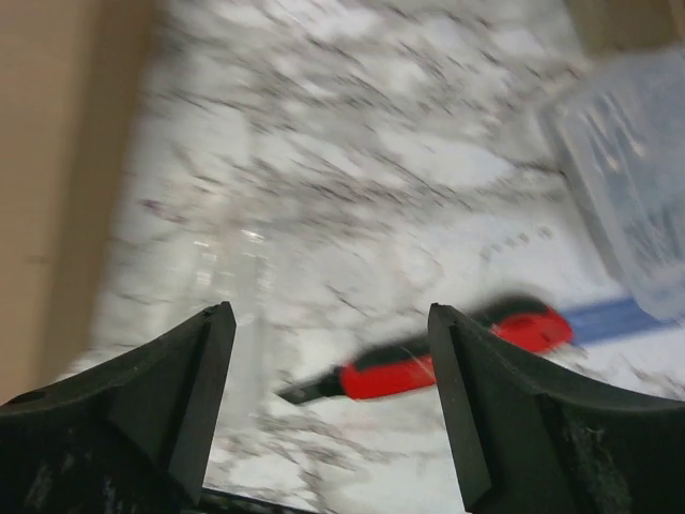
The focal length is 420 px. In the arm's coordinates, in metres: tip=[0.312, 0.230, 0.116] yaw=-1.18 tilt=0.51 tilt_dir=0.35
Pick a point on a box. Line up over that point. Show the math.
Box: pixel (75, 54)
Spot straight below the gripper: (332, 232)
Error right in the image ≈ -0.088 m
Error up in the image ≈ 0.088 m
Image right, in the arm's axes = (cos(yaw), sin(yaw)) = (cos(-1.18), sin(-1.18)) = (0.381, -0.925)
Image up, in the arm's axes = (-sin(yaw), cos(yaw)) = (0.925, 0.381)
Move = error right × image right + error up × image up = -0.088 × (0.381, -0.925) + 0.088 × (0.925, 0.381) = (0.048, 0.115) m
Target = tip + move = (0.312, 0.230) + (0.048, 0.115) = (0.360, 0.345) m
Length of the move = √(0.048² + 0.115²) = 0.125 m
Lined up already (within 0.02 m)? 0.125 ≥ 0.02, so no
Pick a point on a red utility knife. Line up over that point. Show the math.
Red utility knife: pixel (389, 369)
Spot straight below the gripper: (332, 232)
Error right in the image ≈ 0.033 m
Error up in the image ≈ -0.089 m
Image right, in the arm's axes = (cos(yaw), sin(yaw)) = (cos(-1.18), sin(-1.18)) = (0.381, -0.925)
Image up, in the arm's axes = (-sin(yaw), cos(yaw)) = (0.925, 0.381)
Move = error right × image right + error up × image up = 0.033 × (0.381, -0.925) + (-0.089) × (0.925, 0.381) = (-0.070, -0.064) m
Target = tip + move = (0.312, 0.230) + (-0.070, -0.064) = (0.242, 0.166) m
Length of the move = √((-0.070)² + (-0.064)²) = 0.095 m
Lined up already (within 0.02 m)? 0.095 ≥ 0.02, so no
